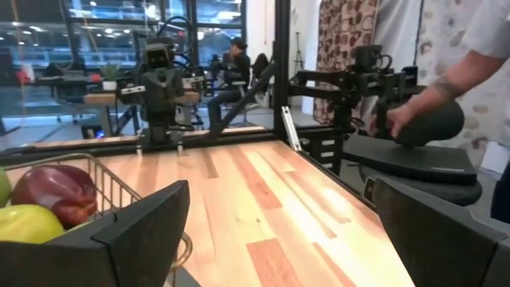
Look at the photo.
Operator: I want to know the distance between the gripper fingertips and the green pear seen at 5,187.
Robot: around 32.3 centimeters
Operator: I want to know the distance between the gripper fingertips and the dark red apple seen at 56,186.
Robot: around 28.3 centimeters
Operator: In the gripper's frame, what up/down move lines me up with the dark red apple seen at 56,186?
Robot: down: 8.0 centimeters
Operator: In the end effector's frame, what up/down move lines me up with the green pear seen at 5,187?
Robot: down: 7.9 centimeters
